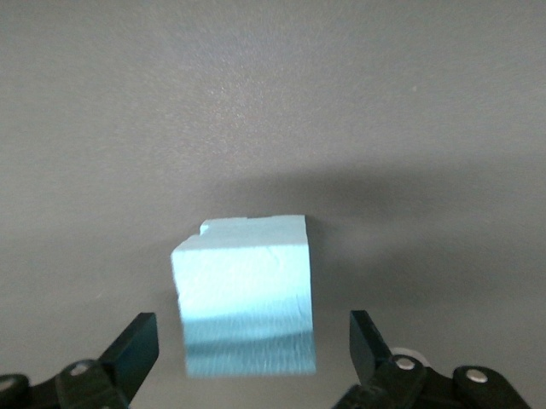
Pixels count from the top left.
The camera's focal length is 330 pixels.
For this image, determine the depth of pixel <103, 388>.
approx. 91 millimeters
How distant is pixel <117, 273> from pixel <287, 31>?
approx. 174 millimeters
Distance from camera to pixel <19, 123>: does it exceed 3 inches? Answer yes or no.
yes
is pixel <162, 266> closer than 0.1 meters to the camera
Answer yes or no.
no
